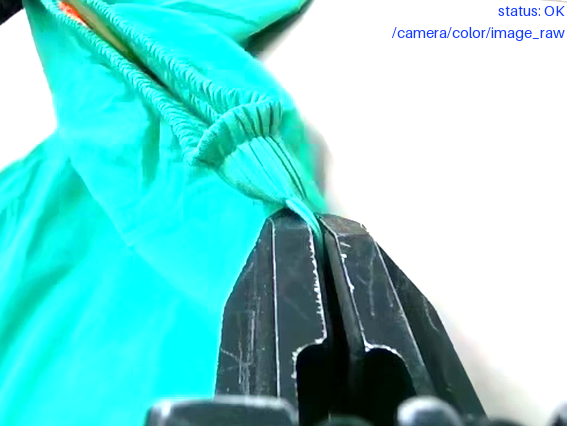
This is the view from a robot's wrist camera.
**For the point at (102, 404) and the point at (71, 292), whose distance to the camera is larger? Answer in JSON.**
{"estimate": "point at (71, 292)"}

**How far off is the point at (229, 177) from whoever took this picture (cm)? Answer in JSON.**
{"estimate_cm": 11}

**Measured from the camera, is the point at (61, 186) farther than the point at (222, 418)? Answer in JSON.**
{"estimate": true}

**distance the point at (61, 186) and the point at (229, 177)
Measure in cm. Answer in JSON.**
{"estimate_cm": 15}

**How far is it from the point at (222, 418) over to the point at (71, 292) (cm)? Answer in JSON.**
{"estimate_cm": 17}

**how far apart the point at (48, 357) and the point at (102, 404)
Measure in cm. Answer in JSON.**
{"estimate_cm": 4}

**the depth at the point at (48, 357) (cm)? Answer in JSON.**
{"estimate_cm": 18}

